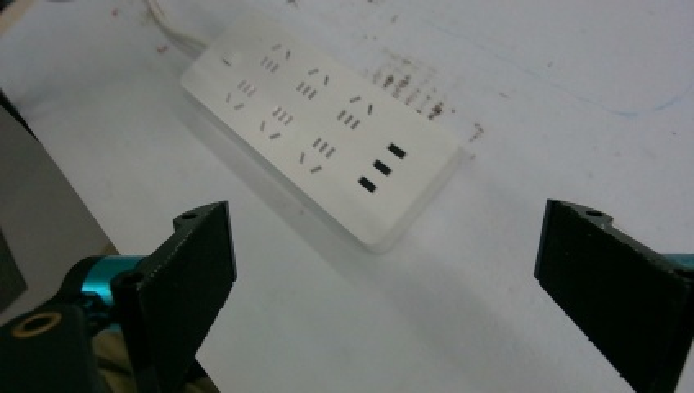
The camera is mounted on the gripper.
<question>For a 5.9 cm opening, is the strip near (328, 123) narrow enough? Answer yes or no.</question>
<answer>No.</answer>
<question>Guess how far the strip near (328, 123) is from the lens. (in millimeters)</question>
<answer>239</answer>
